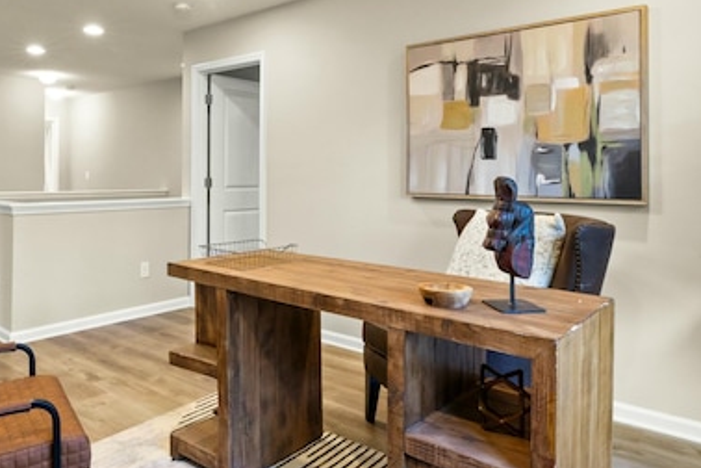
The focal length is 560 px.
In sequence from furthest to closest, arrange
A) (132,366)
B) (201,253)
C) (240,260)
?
(201,253), (132,366), (240,260)

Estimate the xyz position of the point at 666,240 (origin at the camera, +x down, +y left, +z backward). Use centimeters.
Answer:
(2, -143, -280)

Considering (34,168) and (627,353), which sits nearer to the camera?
(627,353)

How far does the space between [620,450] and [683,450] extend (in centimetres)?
27

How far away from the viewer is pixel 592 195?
9.52 feet

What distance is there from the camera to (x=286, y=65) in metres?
4.11

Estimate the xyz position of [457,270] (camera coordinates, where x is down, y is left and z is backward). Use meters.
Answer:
(0.16, -0.47, -2.65)

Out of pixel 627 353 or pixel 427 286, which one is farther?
pixel 627 353

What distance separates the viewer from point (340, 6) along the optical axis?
3780mm

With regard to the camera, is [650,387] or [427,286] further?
[650,387]

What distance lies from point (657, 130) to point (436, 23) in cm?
133

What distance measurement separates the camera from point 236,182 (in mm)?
5099

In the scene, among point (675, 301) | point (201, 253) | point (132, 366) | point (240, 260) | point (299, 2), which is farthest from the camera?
point (201, 253)

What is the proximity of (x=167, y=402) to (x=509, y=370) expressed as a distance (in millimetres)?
1742

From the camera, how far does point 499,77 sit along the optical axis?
3.12m

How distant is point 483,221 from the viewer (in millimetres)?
2690

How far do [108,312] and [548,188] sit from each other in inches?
130

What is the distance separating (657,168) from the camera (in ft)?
9.12

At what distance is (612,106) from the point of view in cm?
281

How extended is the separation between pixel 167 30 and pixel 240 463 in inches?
155

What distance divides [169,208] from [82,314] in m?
1.14

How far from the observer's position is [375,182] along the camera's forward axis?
3.71 m

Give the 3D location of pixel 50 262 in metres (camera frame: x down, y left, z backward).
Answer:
(0.21, 2.20, -3.89)
